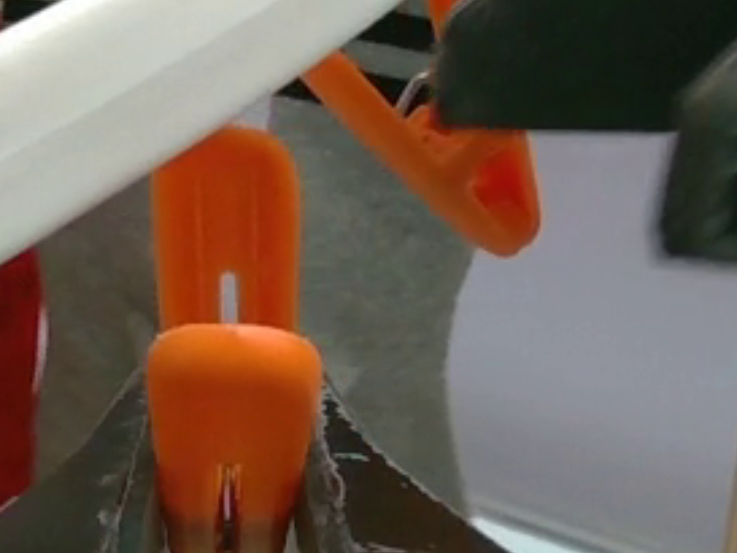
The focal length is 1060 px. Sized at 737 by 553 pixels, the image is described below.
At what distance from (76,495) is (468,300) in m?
0.650

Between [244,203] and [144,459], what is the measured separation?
3.6 cm

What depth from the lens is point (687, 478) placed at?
711mm

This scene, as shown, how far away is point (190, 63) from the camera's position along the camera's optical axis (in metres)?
0.101

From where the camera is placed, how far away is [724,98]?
0.090 m

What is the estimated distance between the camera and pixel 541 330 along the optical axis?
2.365 feet

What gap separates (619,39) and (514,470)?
656 mm

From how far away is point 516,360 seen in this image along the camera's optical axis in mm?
738

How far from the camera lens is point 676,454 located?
0.708 meters

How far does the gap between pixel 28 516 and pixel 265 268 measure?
5.1cm

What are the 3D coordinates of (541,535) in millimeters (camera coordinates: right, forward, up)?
(115, 731, -175)

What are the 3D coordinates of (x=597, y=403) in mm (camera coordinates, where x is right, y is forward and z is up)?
(150, 721, -84)

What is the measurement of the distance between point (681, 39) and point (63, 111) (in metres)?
0.087

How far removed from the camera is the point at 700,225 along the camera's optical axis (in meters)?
0.092

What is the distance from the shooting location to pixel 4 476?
0.429 meters

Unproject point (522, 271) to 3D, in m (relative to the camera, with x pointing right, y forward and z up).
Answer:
(0.099, 0.710, 0.004)

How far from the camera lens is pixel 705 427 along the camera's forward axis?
69.2cm
